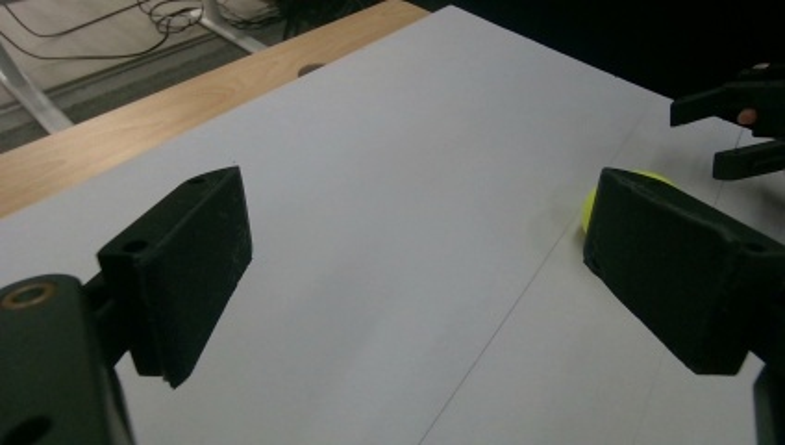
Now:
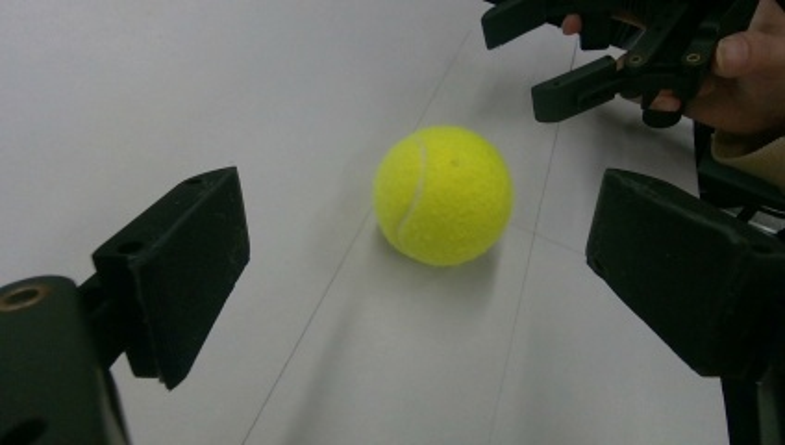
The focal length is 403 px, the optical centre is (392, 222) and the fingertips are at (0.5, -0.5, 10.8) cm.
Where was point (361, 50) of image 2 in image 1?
[558, 121]
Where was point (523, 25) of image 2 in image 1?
[702, 112]
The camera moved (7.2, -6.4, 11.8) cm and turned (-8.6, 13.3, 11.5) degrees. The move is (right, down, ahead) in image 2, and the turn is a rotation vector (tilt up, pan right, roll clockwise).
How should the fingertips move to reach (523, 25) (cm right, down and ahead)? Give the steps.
Match in image 1: (702, 112)
Lens distortion: small, but there's too little parallax to triangulate reliably
Depth ≈ 26.8 cm
Right of the camera ≈ 8.8 cm
Down from the camera ≈ -13.3 cm
From the fingertips = (right, down, depth) - fingertips = (8.8, -13.3, 26.8) - (0.5, -0.5, 10.8) = (8.3, -12.8, 16.0) cm
Would closing now pinch that exact spot? no
